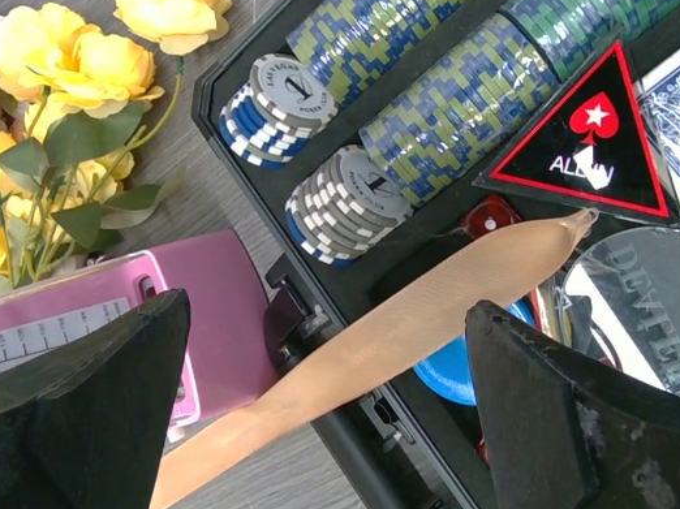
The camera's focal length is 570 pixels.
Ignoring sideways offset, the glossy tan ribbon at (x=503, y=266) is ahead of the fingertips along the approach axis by 0.03 m.
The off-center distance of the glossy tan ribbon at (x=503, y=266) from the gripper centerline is 0.06 m to the right.
